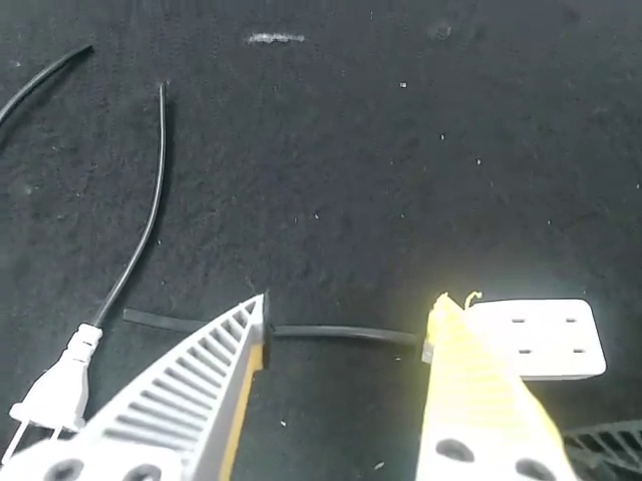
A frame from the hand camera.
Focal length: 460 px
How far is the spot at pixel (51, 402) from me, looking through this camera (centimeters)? 16.3
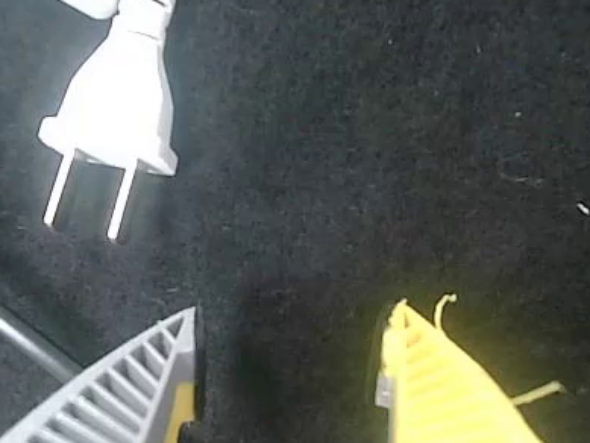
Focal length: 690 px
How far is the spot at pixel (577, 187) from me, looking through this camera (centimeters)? 12.5
